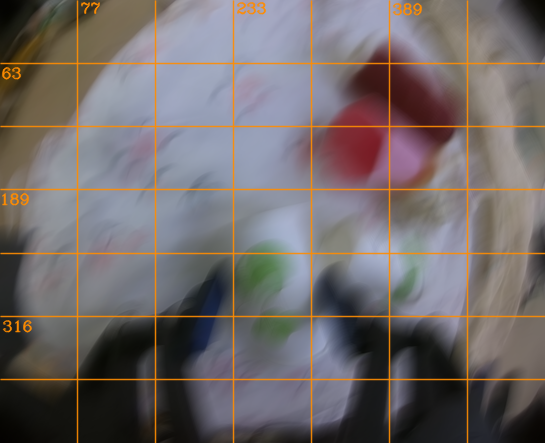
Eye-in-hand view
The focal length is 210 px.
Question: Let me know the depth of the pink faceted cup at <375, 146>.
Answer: 4.9 inches.

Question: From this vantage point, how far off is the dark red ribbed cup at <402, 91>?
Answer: 5.5 inches.

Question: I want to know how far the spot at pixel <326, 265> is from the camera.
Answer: 6.3 inches.

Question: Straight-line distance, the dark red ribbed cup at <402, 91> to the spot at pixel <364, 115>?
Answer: 2.7 inches.

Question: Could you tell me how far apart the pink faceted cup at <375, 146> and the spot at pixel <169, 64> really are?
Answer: 6.3 inches.

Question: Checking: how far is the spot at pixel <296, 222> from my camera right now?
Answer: 4.1 inches.

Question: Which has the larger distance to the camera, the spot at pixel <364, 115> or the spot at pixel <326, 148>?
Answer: The spot at pixel <326, 148>.

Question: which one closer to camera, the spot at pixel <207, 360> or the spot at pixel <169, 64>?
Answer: The spot at pixel <169, 64>.

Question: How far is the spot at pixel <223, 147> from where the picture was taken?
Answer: 5.5 inches.

